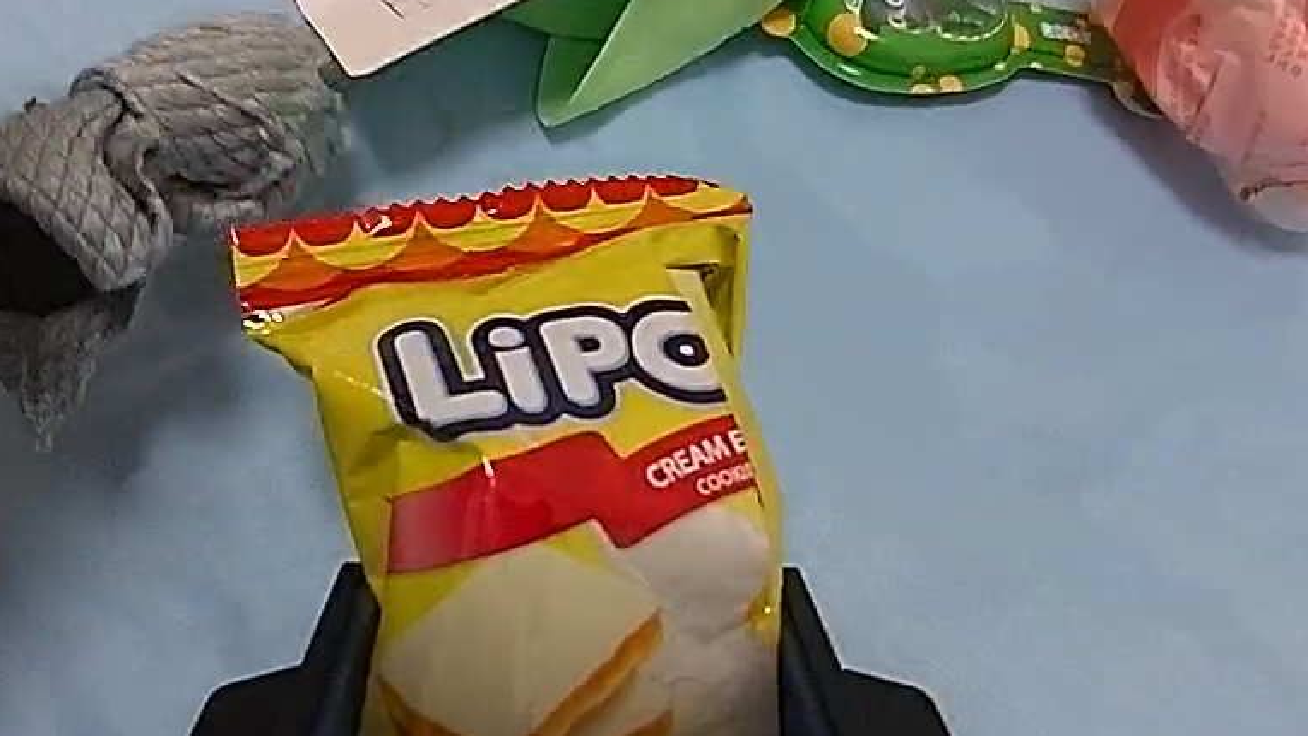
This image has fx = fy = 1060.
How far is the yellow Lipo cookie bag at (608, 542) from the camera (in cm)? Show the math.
Real size ≈ 4.1 cm
Opposite edges: (369, 579), (777, 517)
Size in pixels = √((777 - 369)² + (579 - 517)²) = 413 px
Depth = focal length · real size / size in pixels = 1060 · 4.1 / 413 = 10.5 cm
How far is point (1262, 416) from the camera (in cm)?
19.1
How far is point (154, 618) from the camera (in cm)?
16.4
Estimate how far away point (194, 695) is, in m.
0.159
